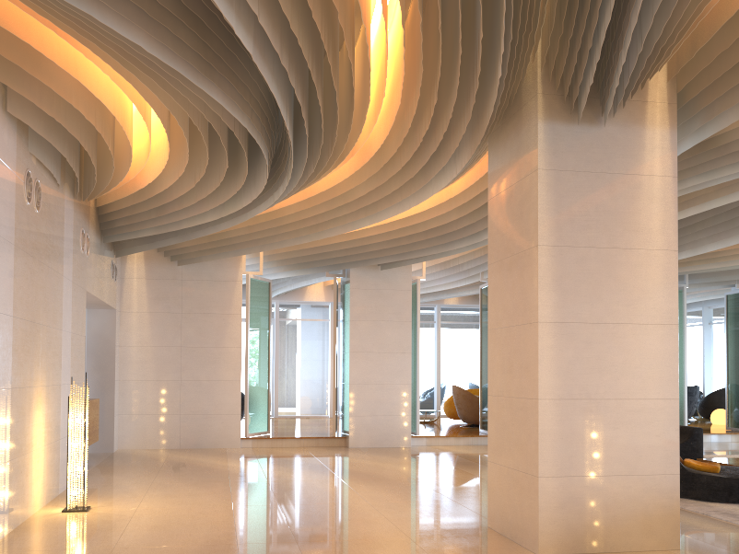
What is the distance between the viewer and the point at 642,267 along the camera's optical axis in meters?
6.81

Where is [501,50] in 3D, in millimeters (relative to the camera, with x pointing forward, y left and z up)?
(5365, -847, 1447)

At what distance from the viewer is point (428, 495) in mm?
9564

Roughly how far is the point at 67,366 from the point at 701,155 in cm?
773

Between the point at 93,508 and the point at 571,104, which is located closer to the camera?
the point at 571,104

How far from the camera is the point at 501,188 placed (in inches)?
299

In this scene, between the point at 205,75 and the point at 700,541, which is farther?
the point at 700,541

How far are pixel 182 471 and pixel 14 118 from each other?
19.9 feet

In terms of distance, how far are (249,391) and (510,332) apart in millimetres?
9610

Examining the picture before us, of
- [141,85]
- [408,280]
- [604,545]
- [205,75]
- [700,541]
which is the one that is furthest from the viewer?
[408,280]

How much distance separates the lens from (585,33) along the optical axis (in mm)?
5751

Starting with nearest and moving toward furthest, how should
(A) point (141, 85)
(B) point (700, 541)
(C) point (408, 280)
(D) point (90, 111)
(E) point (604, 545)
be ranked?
1. (E) point (604, 545)
2. (B) point (700, 541)
3. (A) point (141, 85)
4. (D) point (90, 111)
5. (C) point (408, 280)

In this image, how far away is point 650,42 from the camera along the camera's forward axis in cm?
577

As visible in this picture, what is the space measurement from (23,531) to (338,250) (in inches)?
359

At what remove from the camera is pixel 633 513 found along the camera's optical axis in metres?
6.55

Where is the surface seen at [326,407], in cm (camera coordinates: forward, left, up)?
(2339, 124, -377)

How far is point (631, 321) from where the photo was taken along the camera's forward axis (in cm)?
674

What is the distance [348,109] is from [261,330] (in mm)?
8825

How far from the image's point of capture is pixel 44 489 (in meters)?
8.73

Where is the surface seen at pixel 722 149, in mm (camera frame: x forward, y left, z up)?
(8330, -3559, 1278)

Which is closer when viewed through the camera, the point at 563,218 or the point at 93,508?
the point at 563,218

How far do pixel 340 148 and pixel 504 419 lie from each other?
3.54 metres

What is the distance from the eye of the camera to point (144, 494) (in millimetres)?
9543
